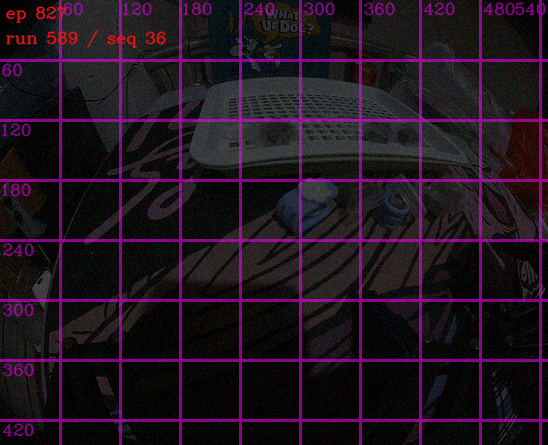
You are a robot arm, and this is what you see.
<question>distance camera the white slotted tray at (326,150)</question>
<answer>13.8 cm.</answer>
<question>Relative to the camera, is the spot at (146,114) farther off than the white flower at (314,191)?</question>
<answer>Yes.</answer>
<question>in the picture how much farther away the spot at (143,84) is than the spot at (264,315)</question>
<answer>22.6 cm.</answer>
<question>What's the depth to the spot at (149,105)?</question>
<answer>38.3 cm.</answer>
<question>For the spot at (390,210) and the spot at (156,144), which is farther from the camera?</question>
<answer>The spot at (156,144).</answer>
